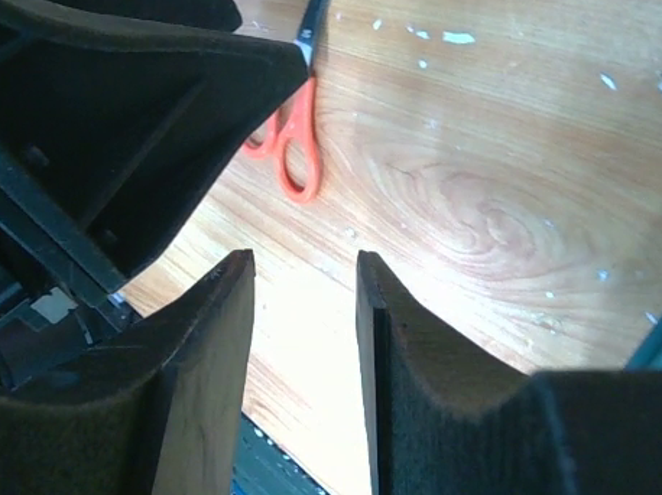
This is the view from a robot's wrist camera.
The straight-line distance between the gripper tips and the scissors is 7.0 cm.
